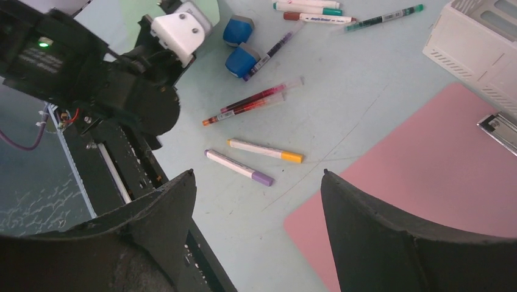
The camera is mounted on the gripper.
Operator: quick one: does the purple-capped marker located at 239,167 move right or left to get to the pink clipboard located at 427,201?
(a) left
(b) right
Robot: b
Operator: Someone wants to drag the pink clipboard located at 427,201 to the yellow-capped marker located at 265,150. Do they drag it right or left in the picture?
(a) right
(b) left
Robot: b
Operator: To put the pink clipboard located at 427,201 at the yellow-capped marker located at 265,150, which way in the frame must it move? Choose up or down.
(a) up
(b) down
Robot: a
